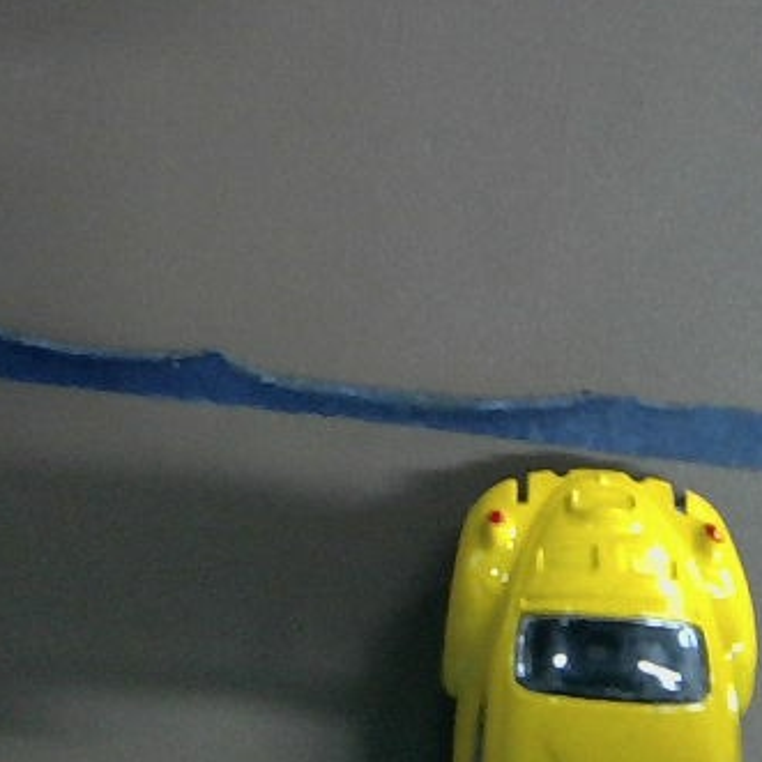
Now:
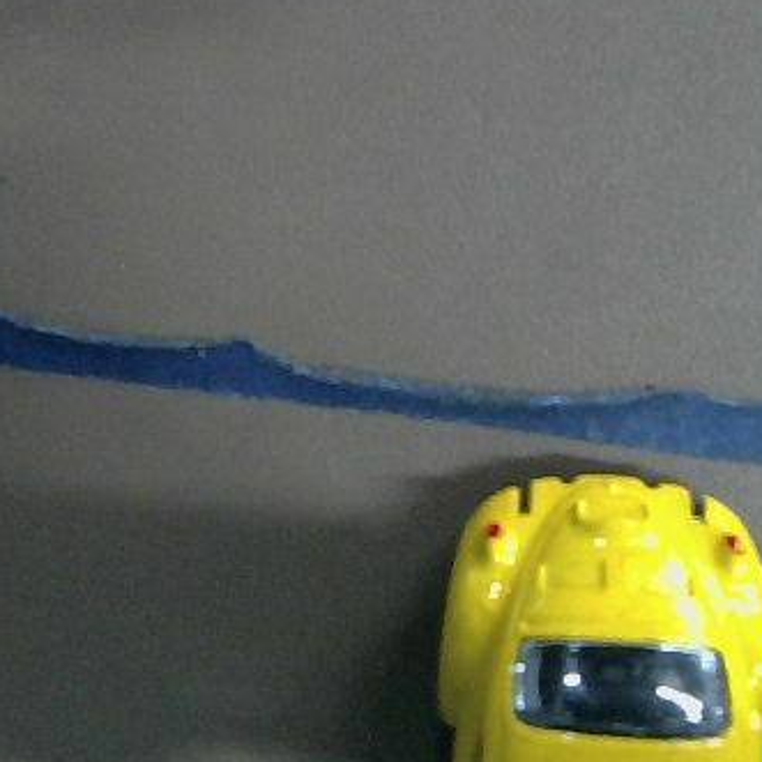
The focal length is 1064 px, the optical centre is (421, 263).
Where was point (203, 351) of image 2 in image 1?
[177, 362]
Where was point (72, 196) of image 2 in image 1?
[55, 220]
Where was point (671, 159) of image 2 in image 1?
[602, 185]
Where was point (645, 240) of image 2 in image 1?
[580, 258]
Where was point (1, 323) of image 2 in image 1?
out of view
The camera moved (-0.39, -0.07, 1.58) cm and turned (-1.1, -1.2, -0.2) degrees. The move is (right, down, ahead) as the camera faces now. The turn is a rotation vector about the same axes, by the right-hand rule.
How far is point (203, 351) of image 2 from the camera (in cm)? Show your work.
Match in image 1: (177, 362)
Lens distortion: small
Corrected for the turn = (177, 362) rotated by (1.1, 1.2, 0.2) degrees = (200, 340)
Disparity in y = 340 - 351 = -11 px
Pixels from centre = 340 - 263 = 77 px
Depth = (focal length * move down - pixels from centre * move ahead) / disparity = (1064 * (-0.07) - 77 * 1.58) / (-11) = (-74.48 - 121.66) / (-11) = -196.14 / (-11) = 17.8 cm
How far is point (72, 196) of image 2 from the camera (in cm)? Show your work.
Match in image 1: (55, 220)
Lens distortion: small
Corrected for the turn = (55, 220) rotated by (1.1, 1.2, 0.2) degrees = (80, 199)
Disparity in x = 80 - 72 = 8 px, too small to triangulate
Estimated depth ~ 17.1 cm
